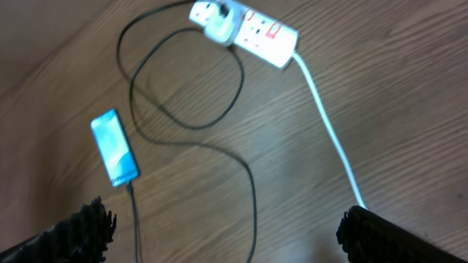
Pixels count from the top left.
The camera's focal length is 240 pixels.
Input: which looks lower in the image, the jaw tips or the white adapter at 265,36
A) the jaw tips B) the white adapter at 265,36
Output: A
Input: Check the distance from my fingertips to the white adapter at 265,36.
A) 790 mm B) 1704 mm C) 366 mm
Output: C
